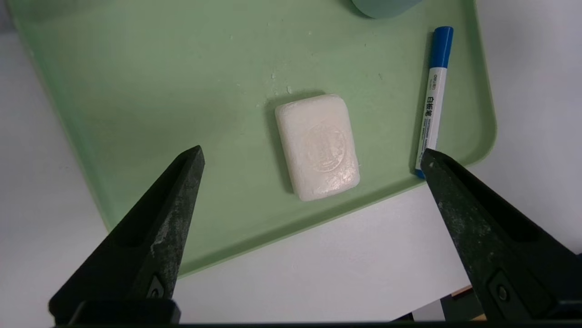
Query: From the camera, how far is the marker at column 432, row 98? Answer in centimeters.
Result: 27.9
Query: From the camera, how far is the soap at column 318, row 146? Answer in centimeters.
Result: 24.8
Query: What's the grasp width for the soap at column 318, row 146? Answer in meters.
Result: 0.061
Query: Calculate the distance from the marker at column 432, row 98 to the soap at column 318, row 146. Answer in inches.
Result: 5.0
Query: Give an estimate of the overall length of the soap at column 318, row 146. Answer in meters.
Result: 0.086
